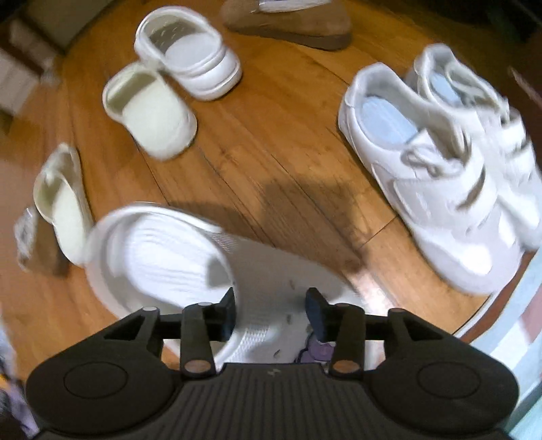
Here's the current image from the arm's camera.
**Does the spot at 330,127 sit beyond the 10cm mark from the camera? Write 1 for yes and 0 for no.**
1

**Does the spot at 358,127 sit beyond the 10cm mark from the camera? Write 1 for yes and 0 for no.**
1

**Does the spot at 192,90 sit beyond the 60cm mark from the camera? Write 1 for yes and 0 for no.**
0

**Does the spot at 477,329 sit beyond the 11cm mark from the camera? Write 1 for yes and 0 for no.**
1

**Does the spot at 316,190 sit beyond the 20cm mark from the camera? Write 1 for yes and 0 for no.**
1

**Does the spot at 131,176 sit beyond the 20cm mark from the camera? Write 1 for yes and 0 for no.**
1

